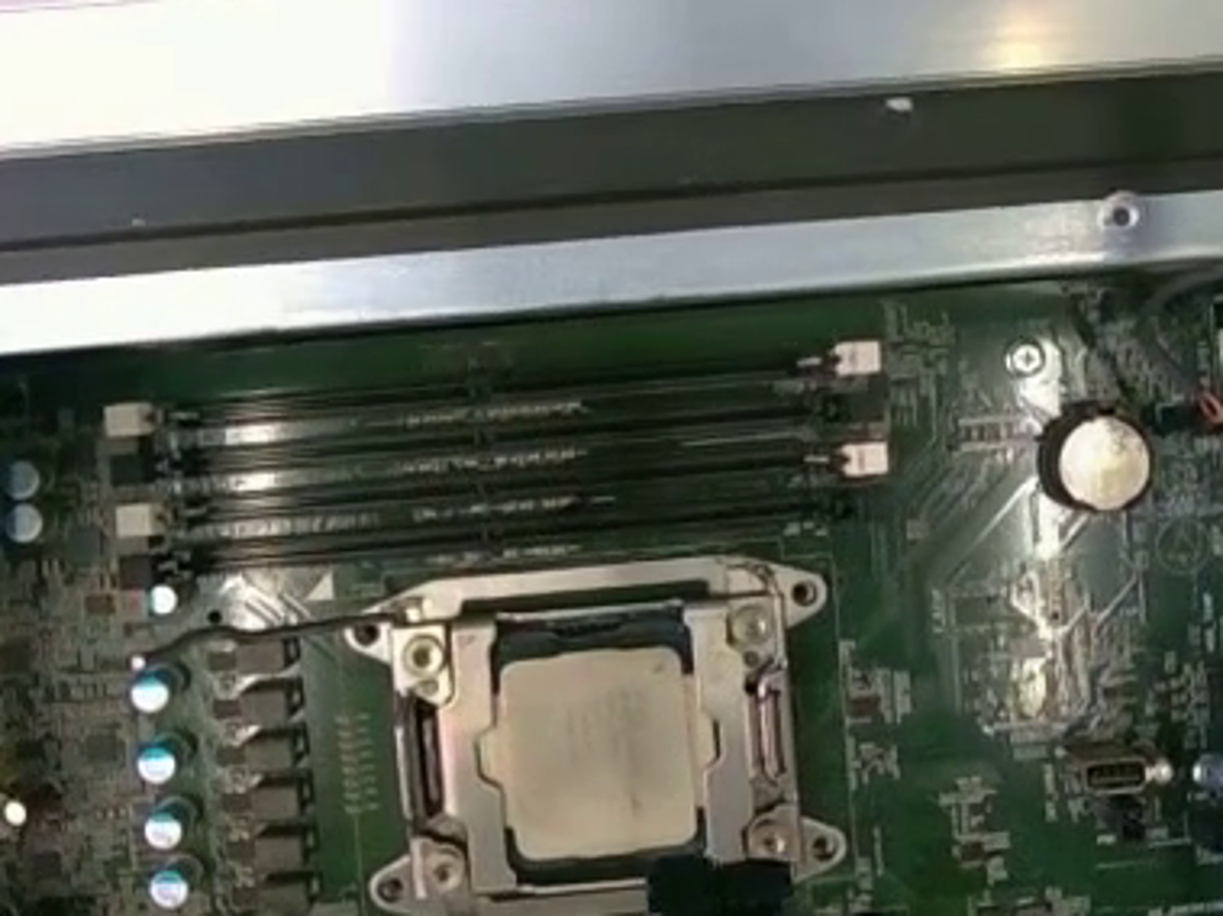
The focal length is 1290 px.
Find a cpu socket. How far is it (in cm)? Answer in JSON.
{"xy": [592, 714], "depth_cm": 26.8}
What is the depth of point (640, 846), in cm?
26.9
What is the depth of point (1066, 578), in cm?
28.0
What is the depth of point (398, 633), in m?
0.269
